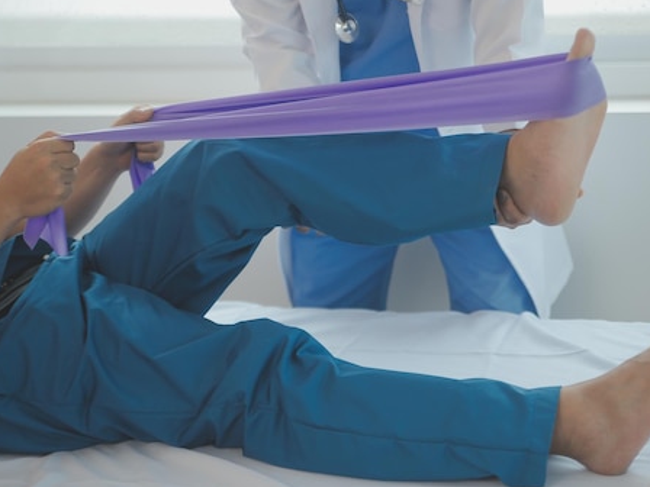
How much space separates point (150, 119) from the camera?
152cm

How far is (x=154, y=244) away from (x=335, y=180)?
33cm

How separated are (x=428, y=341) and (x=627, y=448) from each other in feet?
1.85

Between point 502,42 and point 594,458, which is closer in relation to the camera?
point 594,458

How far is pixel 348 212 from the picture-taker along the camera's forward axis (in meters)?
1.30

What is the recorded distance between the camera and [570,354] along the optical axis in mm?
1599

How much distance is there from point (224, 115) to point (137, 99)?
4.33ft

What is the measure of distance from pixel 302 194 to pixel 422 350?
481mm

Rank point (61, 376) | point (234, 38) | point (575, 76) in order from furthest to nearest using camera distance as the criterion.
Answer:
point (234, 38), point (61, 376), point (575, 76)

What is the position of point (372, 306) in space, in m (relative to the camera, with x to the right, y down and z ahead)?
(0.10, 0.14, 2.10)

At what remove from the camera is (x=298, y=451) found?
1287mm

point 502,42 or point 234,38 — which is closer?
point 502,42

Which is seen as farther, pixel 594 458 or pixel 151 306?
pixel 151 306

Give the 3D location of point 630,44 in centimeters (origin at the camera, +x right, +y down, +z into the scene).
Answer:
(70, -46, 221)

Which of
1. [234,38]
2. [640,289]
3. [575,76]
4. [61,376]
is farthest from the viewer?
[234,38]

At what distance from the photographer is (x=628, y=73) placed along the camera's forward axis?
2.20 meters

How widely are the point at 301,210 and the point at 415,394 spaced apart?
0.30 meters

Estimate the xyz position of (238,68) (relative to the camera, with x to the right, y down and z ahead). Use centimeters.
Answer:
(-22, -44, 249)

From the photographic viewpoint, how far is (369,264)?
203cm

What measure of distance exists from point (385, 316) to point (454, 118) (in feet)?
2.46

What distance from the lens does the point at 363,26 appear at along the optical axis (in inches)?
71.3

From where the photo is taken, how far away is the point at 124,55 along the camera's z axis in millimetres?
2591

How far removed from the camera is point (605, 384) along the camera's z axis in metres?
1.23
